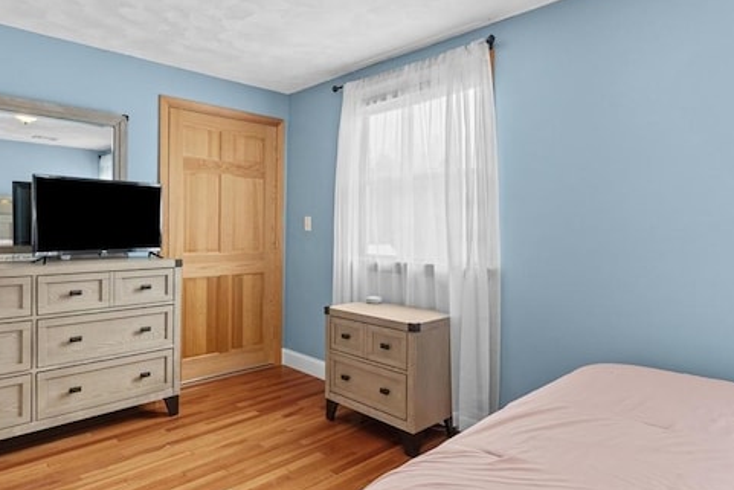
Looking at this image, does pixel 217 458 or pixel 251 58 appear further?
pixel 251 58

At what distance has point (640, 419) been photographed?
150cm

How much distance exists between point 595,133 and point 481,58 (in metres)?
0.78

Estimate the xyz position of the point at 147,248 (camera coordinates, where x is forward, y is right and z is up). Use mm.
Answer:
(3074, -1477, -19)

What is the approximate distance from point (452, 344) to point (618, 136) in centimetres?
141

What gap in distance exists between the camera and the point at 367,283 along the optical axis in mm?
3414

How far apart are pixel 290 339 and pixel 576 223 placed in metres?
2.63

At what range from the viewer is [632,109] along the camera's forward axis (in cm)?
225

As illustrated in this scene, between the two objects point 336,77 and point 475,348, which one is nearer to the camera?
point 475,348

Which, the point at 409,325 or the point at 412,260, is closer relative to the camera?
the point at 409,325

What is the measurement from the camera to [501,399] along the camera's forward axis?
9.03 feet

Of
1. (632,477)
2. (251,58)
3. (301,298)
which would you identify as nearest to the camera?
(632,477)

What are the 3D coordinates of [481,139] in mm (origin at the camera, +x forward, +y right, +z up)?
(2722, 649, 605)

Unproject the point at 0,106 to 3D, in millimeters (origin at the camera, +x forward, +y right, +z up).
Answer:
(2642, -2162, 820)

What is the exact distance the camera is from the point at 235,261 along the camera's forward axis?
3904 millimetres

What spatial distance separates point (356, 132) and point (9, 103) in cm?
218

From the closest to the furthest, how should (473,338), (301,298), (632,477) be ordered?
(632,477)
(473,338)
(301,298)

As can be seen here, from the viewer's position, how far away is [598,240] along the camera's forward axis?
2.37 metres

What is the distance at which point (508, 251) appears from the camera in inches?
106

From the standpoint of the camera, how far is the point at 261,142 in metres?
4.04

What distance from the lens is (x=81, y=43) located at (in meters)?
2.96

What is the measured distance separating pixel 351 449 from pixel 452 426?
0.63 meters

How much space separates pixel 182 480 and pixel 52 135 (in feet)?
7.27
